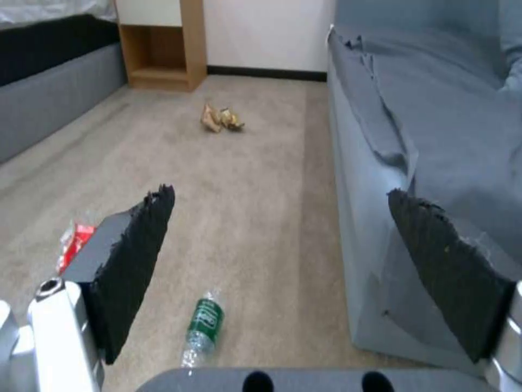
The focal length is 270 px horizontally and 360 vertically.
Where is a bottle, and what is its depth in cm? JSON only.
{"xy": [209, 314], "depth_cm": 51.6}
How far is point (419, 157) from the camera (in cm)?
36.5
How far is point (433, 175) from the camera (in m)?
0.334
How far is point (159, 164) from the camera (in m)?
1.024
